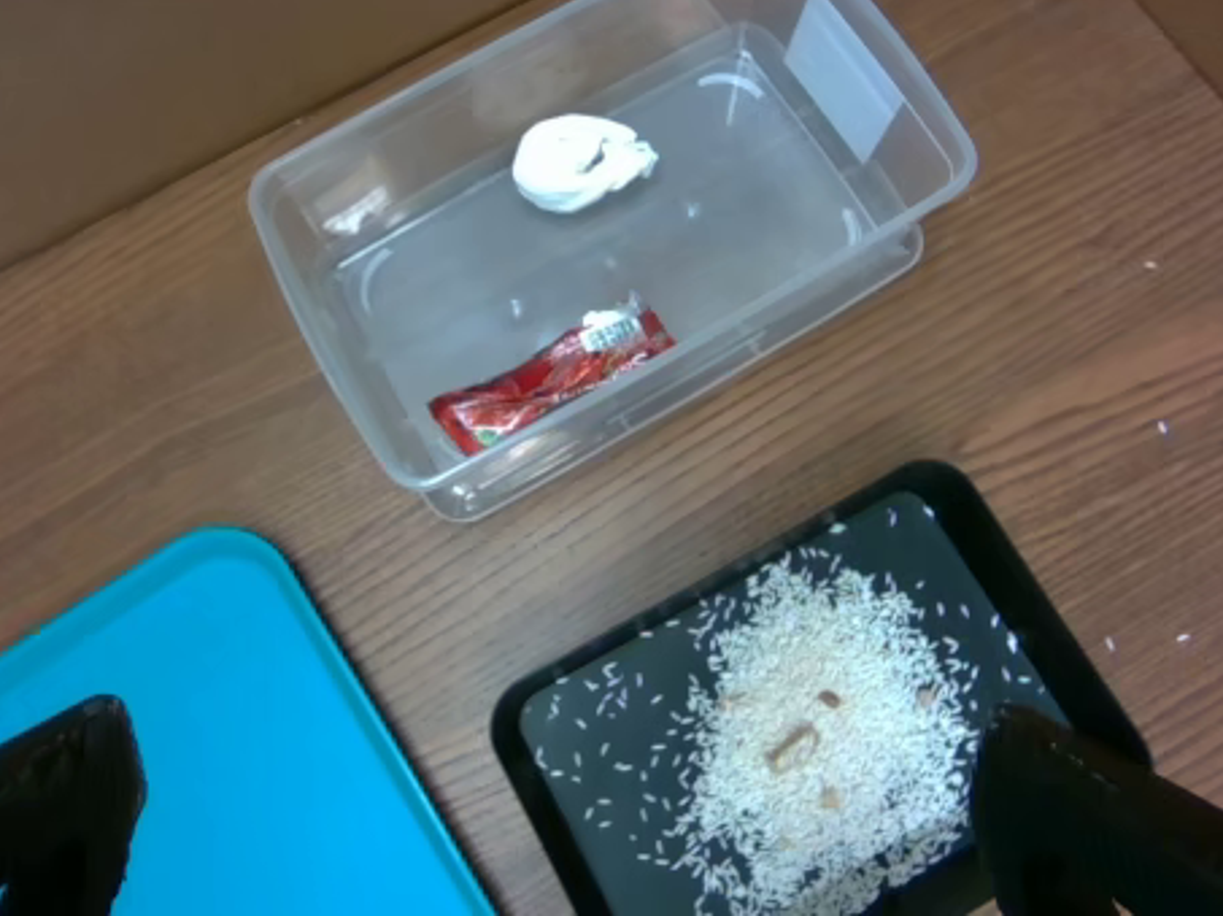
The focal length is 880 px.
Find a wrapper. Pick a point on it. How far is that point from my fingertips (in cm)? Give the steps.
Where the fingertips would meet: at (549, 747), depth ≈ 9.5 cm
Wrapper: at (552, 374), depth ≈ 48.5 cm
Forward = object depth - fingertip depth = 48.5 - 9.5 = 39.0 cm
Right of the fingertips ≈ 0.1 cm
Down from the fingertips ≈ -6.3 cm
Distance = sqrt(forward^2 + right^2 + down^2) = sqrt(39.0^2 + 0.1^2 + (-6.3)^2) = 39.5 cm
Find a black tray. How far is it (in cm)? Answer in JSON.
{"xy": [587, 739], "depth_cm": 45.6}
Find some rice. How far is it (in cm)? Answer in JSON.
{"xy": [830, 714], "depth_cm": 45.0}
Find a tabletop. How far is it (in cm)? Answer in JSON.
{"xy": [1208, 349], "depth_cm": 48.8}
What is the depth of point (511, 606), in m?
0.478
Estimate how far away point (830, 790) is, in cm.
44.2
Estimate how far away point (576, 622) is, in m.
0.474
